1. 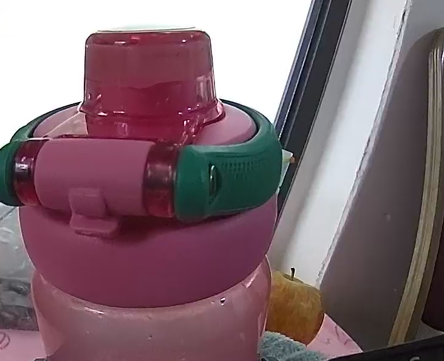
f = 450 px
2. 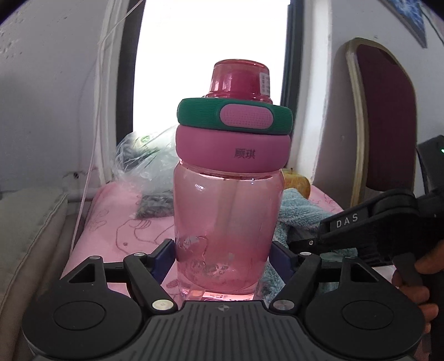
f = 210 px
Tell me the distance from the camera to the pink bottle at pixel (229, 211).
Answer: 0.099 meters
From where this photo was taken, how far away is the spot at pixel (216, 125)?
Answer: 0.081 meters
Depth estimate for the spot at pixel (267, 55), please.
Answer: 0.494 meters
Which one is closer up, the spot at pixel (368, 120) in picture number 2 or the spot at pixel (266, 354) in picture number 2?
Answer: The spot at pixel (266, 354) in picture number 2
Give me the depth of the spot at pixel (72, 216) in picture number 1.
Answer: 0.089 meters
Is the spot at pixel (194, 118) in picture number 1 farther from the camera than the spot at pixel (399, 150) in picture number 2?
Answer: No
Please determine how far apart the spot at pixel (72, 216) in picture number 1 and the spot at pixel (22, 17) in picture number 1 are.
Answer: 0.492 meters
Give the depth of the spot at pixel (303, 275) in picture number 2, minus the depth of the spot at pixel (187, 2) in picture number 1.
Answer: -0.496 meters
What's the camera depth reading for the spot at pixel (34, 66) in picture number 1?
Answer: 0.509 meters
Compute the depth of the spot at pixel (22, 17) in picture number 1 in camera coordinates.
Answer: 0.487 meters
